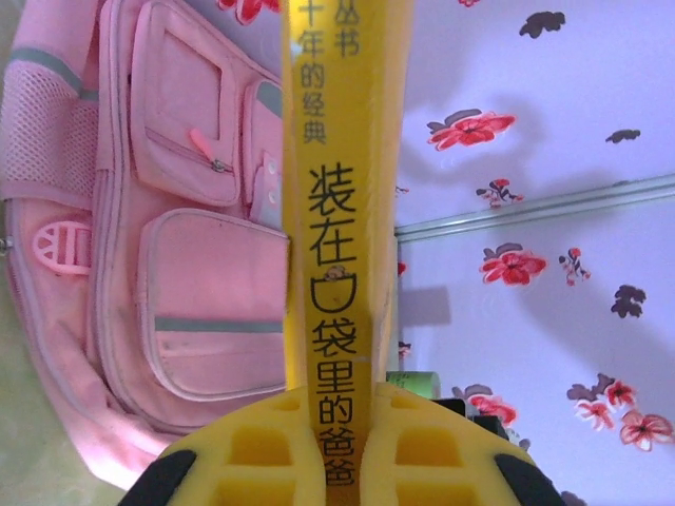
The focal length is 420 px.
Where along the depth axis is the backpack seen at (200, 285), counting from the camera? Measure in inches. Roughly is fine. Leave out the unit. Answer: 12
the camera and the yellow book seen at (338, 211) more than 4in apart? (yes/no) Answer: No.
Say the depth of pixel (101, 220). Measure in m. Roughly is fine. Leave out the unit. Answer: 0.27
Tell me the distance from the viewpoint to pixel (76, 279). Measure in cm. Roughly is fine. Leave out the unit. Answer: 26
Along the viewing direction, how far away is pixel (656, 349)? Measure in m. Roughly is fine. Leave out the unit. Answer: 0.64
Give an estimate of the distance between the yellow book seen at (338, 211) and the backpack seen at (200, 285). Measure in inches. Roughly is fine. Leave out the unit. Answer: 11
